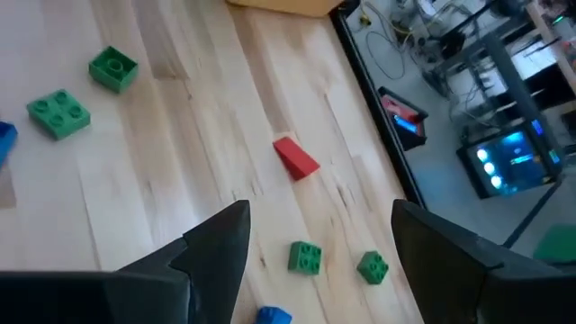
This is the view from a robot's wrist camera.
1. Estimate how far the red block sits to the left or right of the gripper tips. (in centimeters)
left: 0.4 cm
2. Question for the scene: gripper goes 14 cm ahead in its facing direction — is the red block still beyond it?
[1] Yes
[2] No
1
